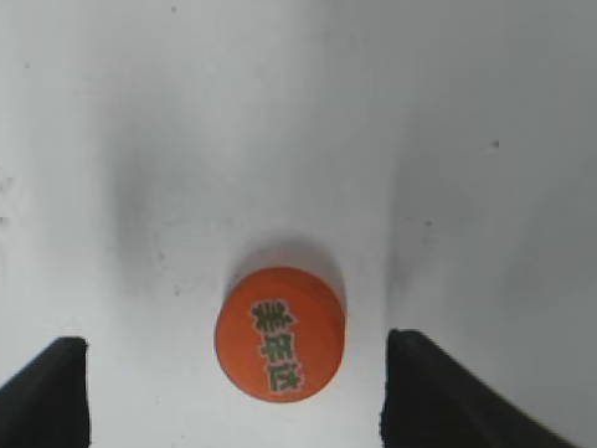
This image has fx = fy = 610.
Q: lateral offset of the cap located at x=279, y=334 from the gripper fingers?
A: Probably 0.9 centimeters right.
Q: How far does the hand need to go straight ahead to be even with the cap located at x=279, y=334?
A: Around 0.6 centimeters to go.
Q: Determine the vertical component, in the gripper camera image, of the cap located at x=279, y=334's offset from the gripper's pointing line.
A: Around 0.7 centimeters up, I think.
